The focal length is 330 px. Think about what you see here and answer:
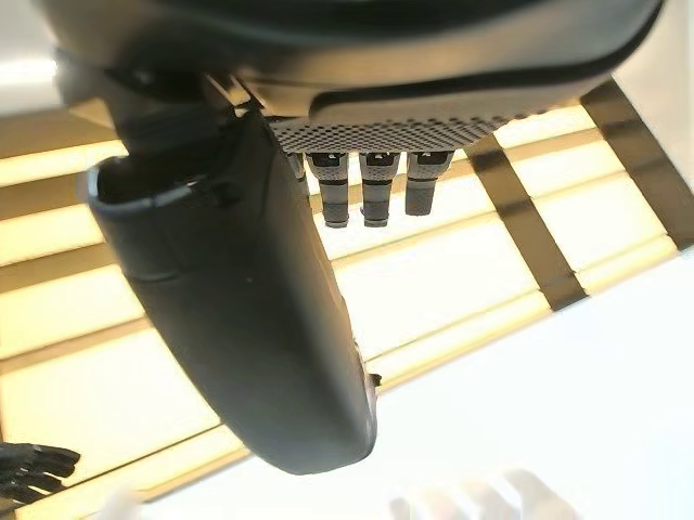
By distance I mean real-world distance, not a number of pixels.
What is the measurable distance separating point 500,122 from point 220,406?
91 mm

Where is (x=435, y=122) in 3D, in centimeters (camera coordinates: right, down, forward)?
(2.1, -3.4, 7.6)

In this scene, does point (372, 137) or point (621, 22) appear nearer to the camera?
point (621, 22)

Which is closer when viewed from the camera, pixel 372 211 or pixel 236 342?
pixel 236 342

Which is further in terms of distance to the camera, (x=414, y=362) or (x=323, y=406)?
(x=414, y=362)

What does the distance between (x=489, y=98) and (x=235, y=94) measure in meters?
0.047

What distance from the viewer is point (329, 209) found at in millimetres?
178

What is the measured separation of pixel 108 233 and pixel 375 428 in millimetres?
91

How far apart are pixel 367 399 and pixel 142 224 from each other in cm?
7.2

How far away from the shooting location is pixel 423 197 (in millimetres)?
173

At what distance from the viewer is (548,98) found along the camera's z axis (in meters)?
0.064

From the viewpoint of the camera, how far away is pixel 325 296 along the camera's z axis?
0.233 feet

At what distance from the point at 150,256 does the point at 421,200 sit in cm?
13.6

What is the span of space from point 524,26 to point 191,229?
0.199 ft

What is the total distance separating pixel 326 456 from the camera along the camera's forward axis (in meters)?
0.091

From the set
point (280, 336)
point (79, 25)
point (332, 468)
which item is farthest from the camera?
point (332, 468)

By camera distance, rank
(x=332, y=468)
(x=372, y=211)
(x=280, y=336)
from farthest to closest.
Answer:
(x=372, y=211), (x=332, y=468), (x=280, y=336)

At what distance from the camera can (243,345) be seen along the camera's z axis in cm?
6.3

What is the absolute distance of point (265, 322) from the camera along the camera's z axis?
0.061m

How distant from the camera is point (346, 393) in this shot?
8.0cm

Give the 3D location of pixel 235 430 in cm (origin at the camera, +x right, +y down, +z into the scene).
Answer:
(-2.5, 3.8, 7.7)

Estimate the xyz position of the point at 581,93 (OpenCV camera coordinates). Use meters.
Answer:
(0.047, -0.035, 0.065)

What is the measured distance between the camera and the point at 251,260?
0.054m
